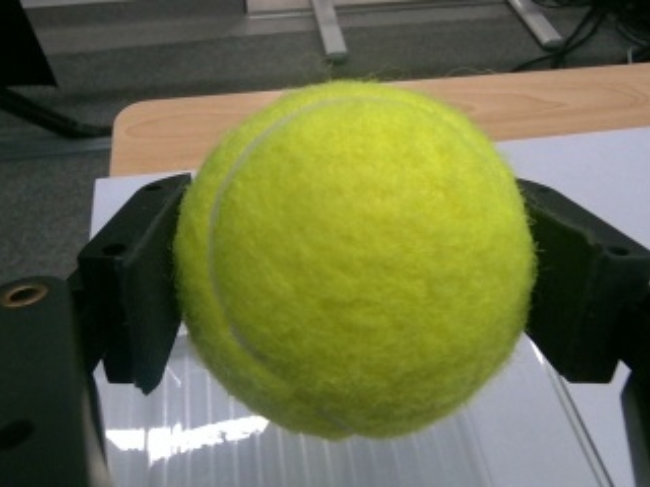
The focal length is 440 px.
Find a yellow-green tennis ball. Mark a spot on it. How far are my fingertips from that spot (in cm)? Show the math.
Where the fingertips would meet: pixel (332, 224), depth: about 10.8 cm
Yellow-green tennis ball: pixel (352, 244), depth: about 7.2 cm
Forward = object depth - fingertip depth = 7.2 - 10.8 = -3.6 cm
Right of the fingertips: about 0.2 cm
Down from the fingertips: about 0.5 cm
Distance = sqrt(forward^2 + right^2 + down^2) = sqrt((-3.6)^2 + 0.2^2 + 0.5^2) = 3.6 cm
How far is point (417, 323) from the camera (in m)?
0.073
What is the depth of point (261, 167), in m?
0.078
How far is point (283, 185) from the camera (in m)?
0.075
